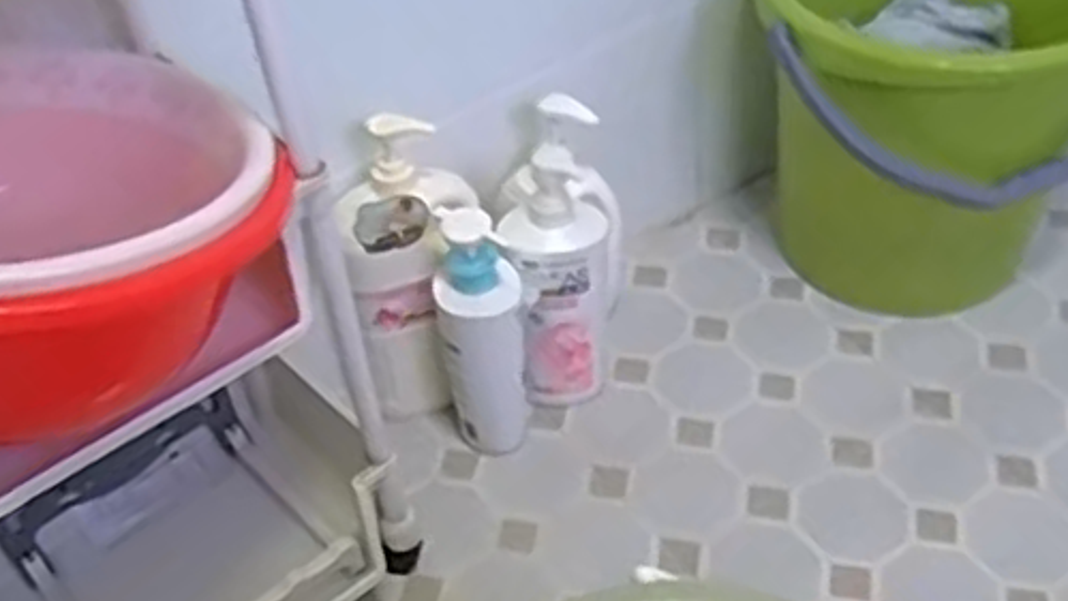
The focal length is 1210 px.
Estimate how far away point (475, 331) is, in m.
0.997
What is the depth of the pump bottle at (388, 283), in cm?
103.8
